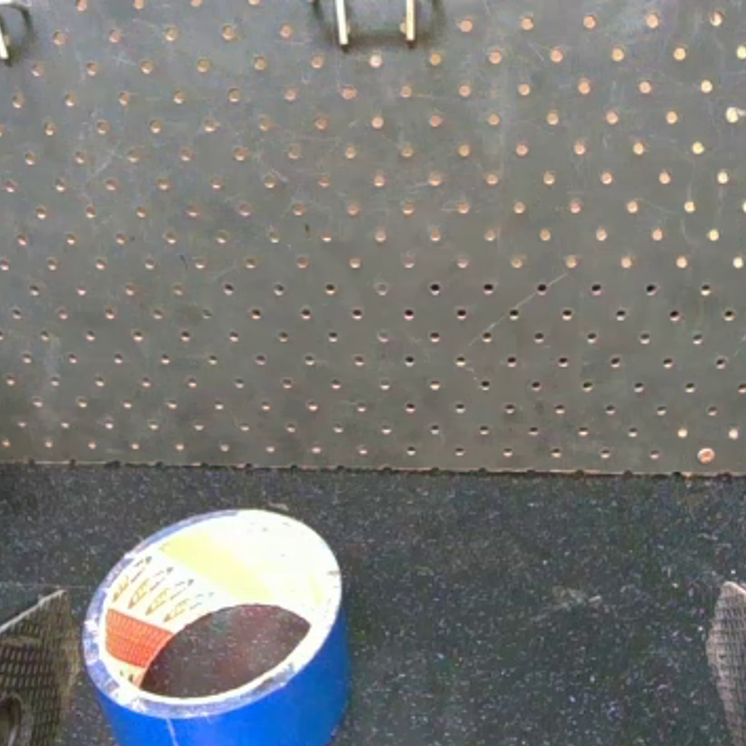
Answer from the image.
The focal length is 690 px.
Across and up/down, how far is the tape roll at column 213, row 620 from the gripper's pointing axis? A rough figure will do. Left 8 centimeters and down 16 centimeters.
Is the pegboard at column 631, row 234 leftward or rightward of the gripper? Right.
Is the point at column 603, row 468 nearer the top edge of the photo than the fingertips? Yes.
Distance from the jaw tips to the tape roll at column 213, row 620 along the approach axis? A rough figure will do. 14 centimeters.
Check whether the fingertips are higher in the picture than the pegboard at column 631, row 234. No.
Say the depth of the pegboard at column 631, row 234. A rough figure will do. 31 centimeters.
